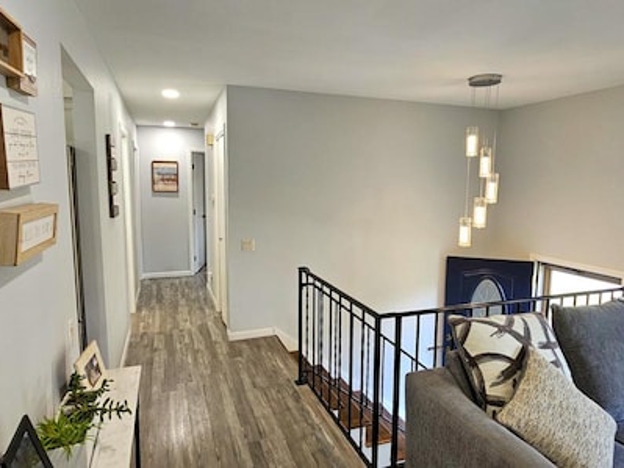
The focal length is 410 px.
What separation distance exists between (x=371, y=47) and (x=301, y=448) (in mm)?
2488

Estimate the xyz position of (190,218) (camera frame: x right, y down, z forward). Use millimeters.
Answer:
(-1956, -252, 6672)

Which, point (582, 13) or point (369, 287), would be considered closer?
point (582, 13)

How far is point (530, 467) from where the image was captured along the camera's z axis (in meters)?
1.27

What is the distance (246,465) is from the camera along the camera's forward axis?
2266mm

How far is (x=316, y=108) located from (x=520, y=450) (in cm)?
339

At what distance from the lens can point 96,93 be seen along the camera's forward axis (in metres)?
2.55

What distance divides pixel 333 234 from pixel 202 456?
2.44 metres

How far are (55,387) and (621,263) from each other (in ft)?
13.8

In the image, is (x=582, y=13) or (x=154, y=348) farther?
(x=154, y=348)

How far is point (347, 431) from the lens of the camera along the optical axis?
2.51 meters

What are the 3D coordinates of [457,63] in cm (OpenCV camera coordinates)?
(105, -123, 300)

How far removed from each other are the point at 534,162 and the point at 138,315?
15.5ft

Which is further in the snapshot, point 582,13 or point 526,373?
point 582,13

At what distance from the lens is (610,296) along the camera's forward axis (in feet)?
11.0

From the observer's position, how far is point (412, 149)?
14.7 feet

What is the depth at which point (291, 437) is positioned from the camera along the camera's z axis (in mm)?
2511

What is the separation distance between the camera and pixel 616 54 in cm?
273

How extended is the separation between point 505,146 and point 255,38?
3.46 meters

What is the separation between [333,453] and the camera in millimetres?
2367

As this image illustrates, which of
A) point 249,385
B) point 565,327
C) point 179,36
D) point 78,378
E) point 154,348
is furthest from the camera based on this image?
point 154,348

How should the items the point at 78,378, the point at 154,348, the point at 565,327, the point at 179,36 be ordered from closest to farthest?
the point at 78,378 < the point at 565,327 < the point at 179,36 < the point at 154,348

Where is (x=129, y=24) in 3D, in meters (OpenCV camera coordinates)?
(-1.03, -1.18, 2.35)
